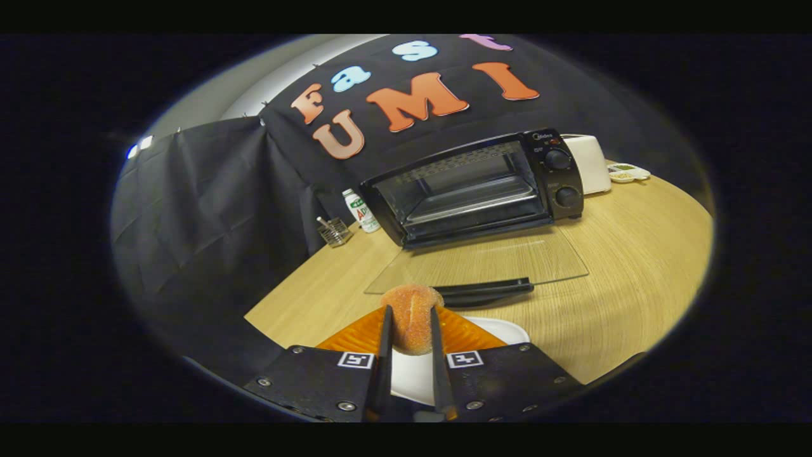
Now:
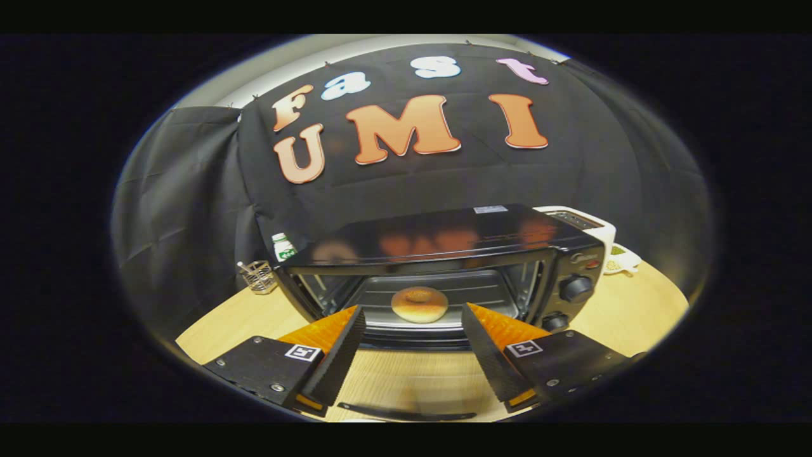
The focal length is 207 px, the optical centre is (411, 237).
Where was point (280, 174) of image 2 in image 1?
[327, 155]
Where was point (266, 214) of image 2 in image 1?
[324, 190]
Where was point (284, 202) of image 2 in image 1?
[337, 176]
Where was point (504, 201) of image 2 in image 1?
hidden
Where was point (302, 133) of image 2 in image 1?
[334, 119]
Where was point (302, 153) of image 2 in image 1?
[341, 134]
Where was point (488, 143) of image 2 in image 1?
[490, 100]
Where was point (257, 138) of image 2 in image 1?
[292, 133]
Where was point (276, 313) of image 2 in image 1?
[351, 256]
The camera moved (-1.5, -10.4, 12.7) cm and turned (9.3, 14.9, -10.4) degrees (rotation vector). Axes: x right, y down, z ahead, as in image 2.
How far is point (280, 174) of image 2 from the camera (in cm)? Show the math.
In image 1: (327, 155)
Lens distortion: too large to triangulate
Depth: about 80.3 cm
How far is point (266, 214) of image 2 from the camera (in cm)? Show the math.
In image 1: (324, 190)
Lens distortion: too large to triangulate
Depth: about 87.5 cm
